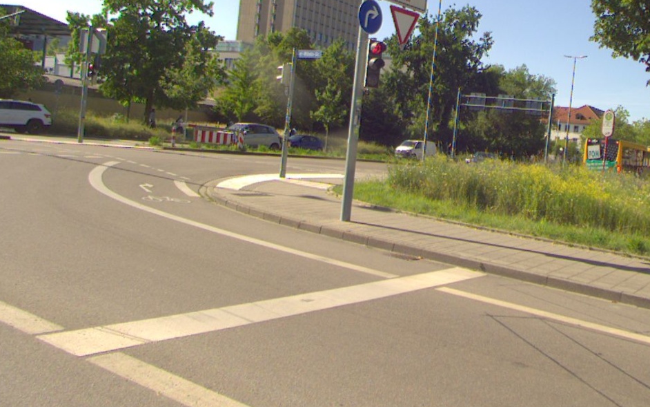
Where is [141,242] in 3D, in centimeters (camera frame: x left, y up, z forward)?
(224, -46, 896)

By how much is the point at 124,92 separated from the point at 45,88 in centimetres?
559

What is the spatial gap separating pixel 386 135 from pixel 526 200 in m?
65.2

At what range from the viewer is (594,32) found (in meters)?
24.8

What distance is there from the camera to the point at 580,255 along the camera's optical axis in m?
10.8

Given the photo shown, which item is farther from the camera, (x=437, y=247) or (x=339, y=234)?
(x=339, y=234)

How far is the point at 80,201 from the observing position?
40.6 feet

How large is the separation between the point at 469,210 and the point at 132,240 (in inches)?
290

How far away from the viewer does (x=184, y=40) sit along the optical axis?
188 ft

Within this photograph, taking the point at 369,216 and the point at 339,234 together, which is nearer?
the point at 339,234

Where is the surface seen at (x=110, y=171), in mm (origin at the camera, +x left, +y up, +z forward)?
(5147, 804, 17553)

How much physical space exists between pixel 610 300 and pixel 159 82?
42.8 metres

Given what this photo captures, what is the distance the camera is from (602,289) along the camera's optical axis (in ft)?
27.7

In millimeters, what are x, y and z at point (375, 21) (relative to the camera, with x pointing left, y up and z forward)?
(-913, 3135, 11986)

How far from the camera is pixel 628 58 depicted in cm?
2621

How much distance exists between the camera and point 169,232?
10.1 m

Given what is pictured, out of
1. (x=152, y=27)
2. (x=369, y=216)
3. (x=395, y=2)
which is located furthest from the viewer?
(x=152, y=27)

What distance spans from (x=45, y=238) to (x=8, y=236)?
0.38 metres

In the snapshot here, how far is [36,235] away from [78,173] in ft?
26.1

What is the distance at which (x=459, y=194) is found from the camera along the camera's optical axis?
588 inches

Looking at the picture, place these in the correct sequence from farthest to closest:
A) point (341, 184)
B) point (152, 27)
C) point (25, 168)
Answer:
1. point (152, 27)
2. point (341, 184)
3. point (25, 168)

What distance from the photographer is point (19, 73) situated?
4881 cm

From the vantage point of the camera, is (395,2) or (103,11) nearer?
(395,2)
